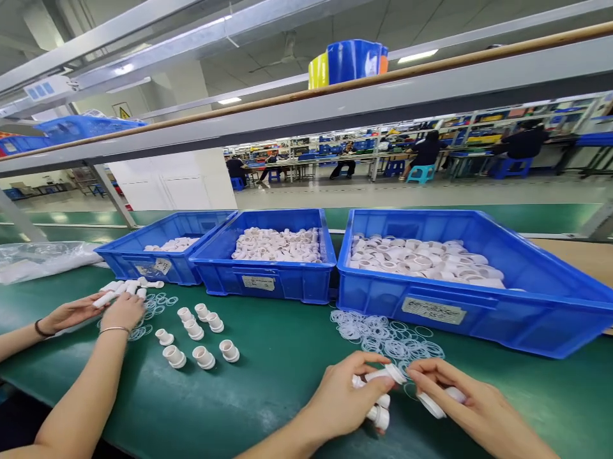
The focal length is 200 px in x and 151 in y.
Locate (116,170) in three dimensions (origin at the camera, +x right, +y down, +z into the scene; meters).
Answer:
(-2.535, -1.085, 2.146)

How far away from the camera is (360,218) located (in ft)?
2.743

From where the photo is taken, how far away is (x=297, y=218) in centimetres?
86.9

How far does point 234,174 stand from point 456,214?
526.3cm

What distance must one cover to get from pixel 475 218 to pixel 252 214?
2.417 feet

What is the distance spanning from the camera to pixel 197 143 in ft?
2.401

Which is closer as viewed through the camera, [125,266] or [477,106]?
[125,266]

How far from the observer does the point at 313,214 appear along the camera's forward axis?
878 mm

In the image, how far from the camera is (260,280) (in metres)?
0.496

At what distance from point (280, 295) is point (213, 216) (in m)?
0.627

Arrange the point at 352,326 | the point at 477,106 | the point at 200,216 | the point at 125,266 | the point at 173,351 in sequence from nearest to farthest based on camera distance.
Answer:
the point at 173,351, the point at 352,326, the point at 125,266, the point at 477,106, the point at 200,216

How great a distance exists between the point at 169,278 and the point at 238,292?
26.2 centimetres

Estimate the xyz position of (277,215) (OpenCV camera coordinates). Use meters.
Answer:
(-0.127, -0.080, 0.853)

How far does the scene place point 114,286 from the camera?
0.522 meters

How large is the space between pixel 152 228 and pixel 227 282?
1.809ft

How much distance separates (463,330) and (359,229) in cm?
47.6

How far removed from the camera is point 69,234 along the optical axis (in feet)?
4.384

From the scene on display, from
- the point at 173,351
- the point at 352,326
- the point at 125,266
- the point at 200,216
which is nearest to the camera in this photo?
the point at 173,351

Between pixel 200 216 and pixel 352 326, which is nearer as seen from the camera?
pixel 352 326

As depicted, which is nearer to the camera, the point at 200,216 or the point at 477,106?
the point at 477,106

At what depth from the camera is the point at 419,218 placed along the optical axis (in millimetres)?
817

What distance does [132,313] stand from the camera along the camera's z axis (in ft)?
1.306

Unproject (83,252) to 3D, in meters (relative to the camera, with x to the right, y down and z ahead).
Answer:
(-0.955, 0.134, 0.651)
